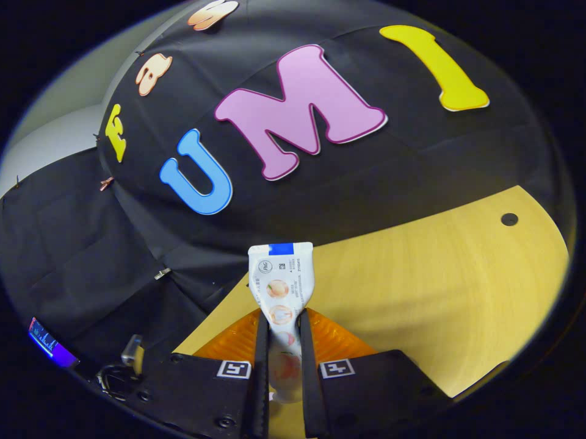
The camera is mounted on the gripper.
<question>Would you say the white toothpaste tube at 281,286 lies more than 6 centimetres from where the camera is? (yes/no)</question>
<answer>yes</answer>
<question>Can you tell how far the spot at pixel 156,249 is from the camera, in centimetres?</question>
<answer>80.1 centimetres</answer>
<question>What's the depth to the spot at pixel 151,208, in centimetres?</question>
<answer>75.0 centimetres</answer>
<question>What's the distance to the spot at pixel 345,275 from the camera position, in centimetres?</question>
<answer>50.7 centimetres</answer>
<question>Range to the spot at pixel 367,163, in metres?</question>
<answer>0.477 metres</answer>
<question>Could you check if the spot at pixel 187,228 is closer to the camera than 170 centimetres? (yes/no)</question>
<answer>yes</answer>
